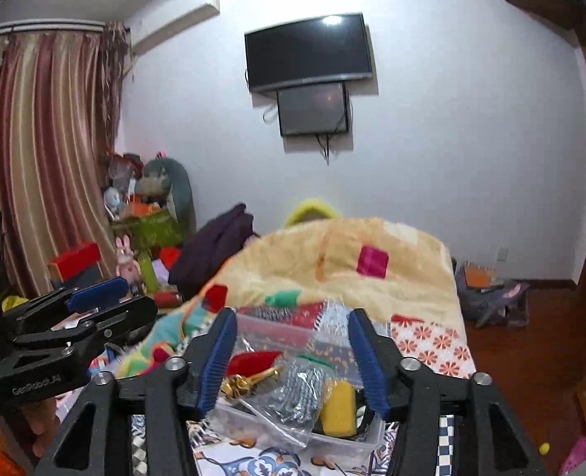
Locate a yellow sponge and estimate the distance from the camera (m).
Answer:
(339, 406), 0.215 m

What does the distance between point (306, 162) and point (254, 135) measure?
14.93 inches

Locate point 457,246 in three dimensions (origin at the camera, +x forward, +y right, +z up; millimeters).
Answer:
(1375, 1036, -37)

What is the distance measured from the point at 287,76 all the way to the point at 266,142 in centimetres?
44.2

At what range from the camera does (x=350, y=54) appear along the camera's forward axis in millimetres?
1114

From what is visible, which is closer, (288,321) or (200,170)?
(288,321)

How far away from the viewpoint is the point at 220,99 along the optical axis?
4.918 feet

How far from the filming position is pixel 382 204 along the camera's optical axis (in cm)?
145.0

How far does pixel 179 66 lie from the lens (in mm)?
1477

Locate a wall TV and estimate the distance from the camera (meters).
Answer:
[308, 52], 1.171 meters

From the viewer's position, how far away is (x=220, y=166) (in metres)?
1.68

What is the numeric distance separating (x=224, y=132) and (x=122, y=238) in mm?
957

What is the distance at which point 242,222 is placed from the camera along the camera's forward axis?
103.1 centimetres

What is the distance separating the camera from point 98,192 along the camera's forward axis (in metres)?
1.50

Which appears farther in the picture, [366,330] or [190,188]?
[190,188]

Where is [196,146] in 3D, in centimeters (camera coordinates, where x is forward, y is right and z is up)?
(167.1, -68.6, 66.7)

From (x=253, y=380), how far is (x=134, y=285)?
1.04 m

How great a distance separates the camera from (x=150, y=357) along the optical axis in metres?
0.55

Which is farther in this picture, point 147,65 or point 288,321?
point 147,65
